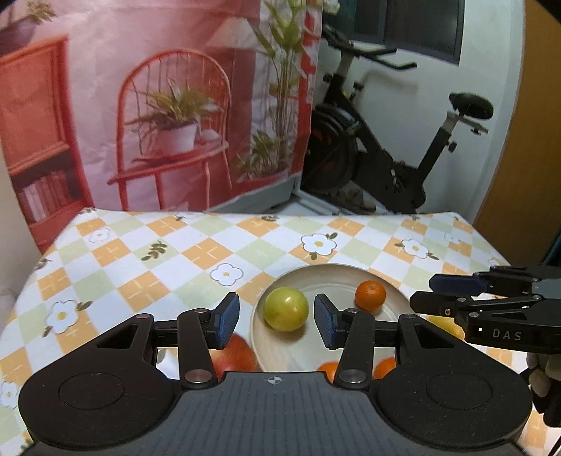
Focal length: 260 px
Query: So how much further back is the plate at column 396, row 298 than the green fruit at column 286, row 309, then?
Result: About 4.6 centimetres further away.
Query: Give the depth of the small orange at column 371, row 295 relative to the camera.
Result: Its depth is about 29.5 centimetres.
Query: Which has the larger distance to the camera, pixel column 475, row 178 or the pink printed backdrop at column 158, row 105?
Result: Pixel column 475, row 178 sits farther back.
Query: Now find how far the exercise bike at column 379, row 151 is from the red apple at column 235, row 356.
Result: It's about 109.4 centimetres.
